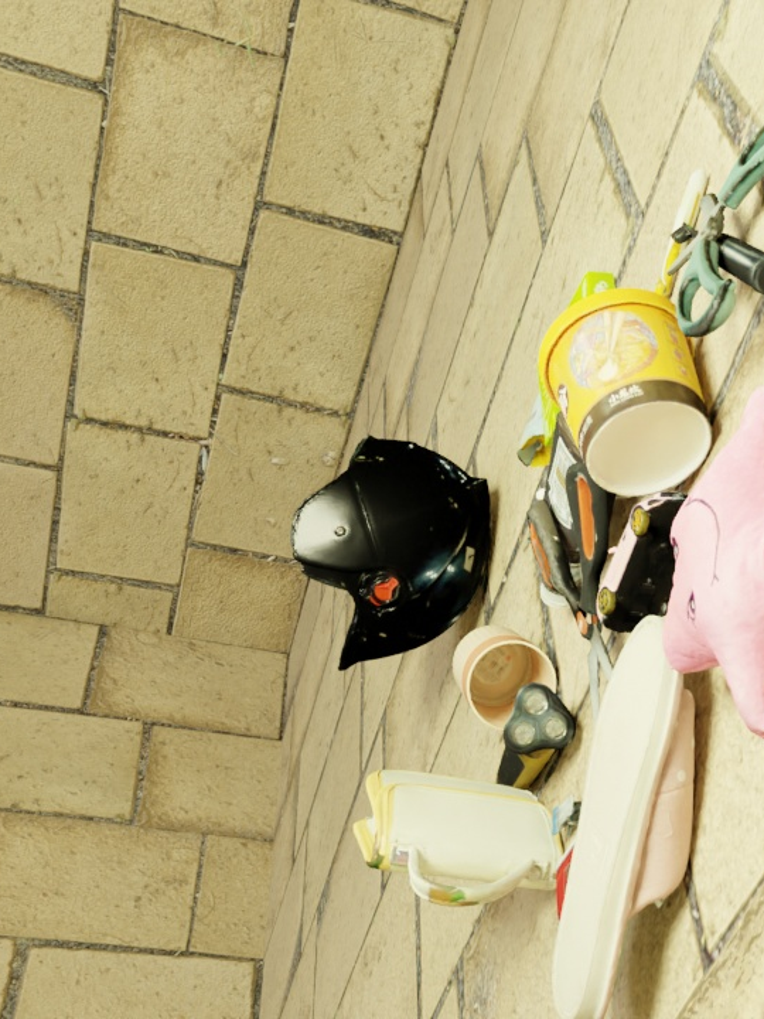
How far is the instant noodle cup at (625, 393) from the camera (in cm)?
95.2
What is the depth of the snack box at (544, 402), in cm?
110.3
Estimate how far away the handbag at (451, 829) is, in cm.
105.8
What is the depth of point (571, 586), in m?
1.01
